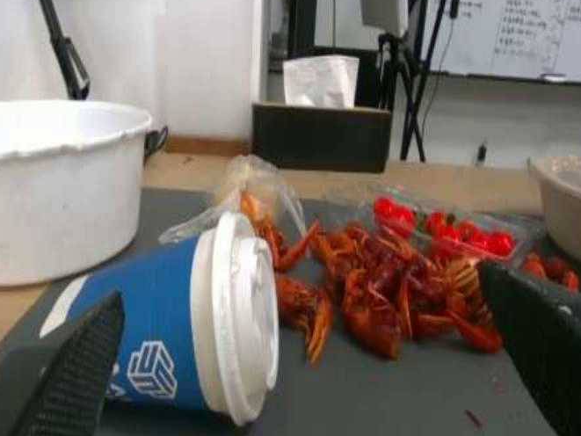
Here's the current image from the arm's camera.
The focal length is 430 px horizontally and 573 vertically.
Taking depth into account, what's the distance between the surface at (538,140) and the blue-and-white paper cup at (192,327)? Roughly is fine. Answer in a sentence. They're about 3.1 m apart.
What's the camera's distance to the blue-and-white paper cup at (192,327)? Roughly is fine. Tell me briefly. 0.2 m, roughly.
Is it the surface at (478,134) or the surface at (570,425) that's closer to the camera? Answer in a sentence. It's the surface at (570,425).
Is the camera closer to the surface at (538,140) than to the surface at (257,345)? No.
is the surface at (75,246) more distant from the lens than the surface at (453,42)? No.
